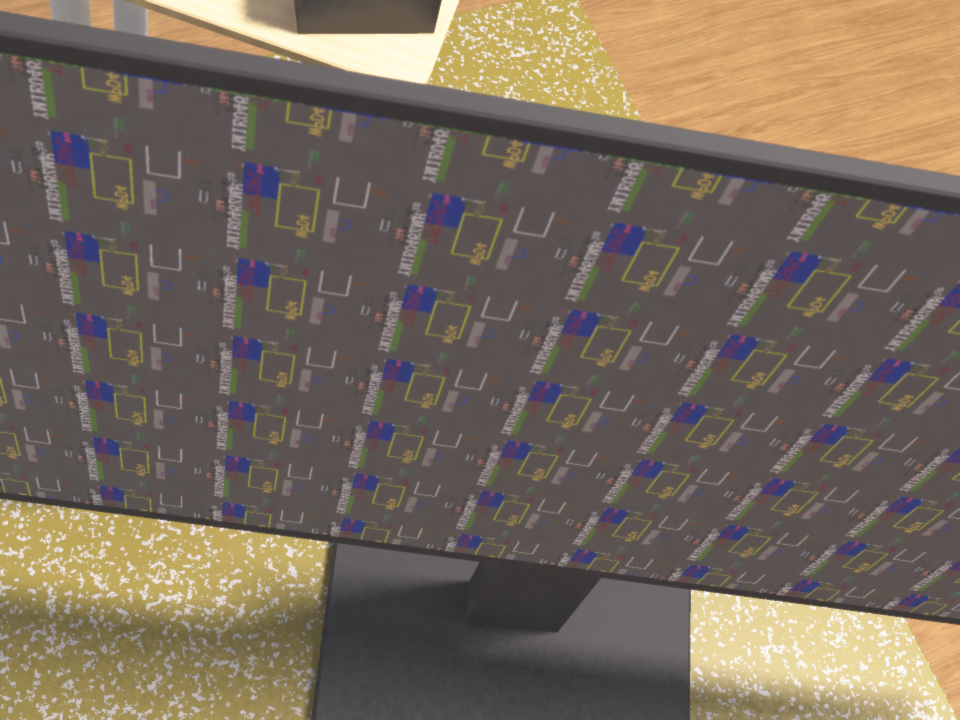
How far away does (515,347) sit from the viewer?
53.3 centimetres

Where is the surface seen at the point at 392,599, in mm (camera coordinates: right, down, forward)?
(-51, 140, 861)

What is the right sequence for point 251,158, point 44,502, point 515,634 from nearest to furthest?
1. point 251,158
2. point 44,502
3. point 515,634

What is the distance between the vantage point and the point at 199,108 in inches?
16.47

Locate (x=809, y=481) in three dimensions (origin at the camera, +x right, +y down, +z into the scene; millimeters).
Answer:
(139, 51, 620)

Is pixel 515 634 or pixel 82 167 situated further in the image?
pixel 515 634

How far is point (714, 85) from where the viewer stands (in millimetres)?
2126

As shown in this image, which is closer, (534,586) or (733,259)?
(733,259)

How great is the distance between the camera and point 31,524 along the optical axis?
853 mm

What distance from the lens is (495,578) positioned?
0.79 m

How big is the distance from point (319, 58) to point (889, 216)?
38.9cm

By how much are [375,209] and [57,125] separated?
9.8 centimetres

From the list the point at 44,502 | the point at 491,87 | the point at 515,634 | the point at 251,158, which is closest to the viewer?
the point at 251,158

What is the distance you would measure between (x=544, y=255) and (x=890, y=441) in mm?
188

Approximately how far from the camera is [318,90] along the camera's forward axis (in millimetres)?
408

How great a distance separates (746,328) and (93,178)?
0.732 ft

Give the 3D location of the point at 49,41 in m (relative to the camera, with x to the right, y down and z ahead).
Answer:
(-0.117, -0.086, 0.398)

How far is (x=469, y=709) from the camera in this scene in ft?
2.76

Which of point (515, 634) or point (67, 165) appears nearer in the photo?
point (67, 165)

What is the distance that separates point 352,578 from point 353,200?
1.465ft

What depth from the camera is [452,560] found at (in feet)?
2.88

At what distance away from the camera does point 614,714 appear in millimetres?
854

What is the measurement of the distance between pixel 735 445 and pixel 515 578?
0.23m
